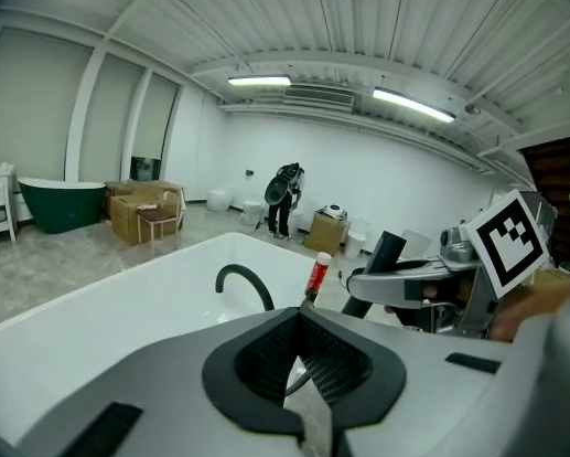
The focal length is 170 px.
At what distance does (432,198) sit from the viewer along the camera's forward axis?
2.71 m

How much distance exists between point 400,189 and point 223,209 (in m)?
4.04

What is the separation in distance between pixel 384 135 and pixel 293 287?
341.1 cm

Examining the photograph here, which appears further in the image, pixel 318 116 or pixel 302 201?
pixel 302 201

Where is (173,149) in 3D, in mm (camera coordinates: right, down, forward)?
(-2408, -1665, 3016)

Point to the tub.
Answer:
(87, 320)

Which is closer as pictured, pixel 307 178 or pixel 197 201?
pixel 307 178

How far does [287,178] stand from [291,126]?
1.73 m

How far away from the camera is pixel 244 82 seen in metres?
2.30

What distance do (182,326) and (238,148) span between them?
13.591 ft

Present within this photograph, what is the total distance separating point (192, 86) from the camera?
2.70 metres

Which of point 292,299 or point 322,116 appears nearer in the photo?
point 292,299

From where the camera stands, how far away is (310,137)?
3330mm

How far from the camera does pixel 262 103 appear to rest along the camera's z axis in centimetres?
327.0

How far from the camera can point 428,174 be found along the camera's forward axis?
2651mm

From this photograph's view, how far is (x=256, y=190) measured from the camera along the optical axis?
13.229ft

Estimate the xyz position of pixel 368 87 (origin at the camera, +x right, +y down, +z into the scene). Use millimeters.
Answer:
(1340, -2302, 2011)

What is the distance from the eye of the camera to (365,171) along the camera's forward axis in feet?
10.16
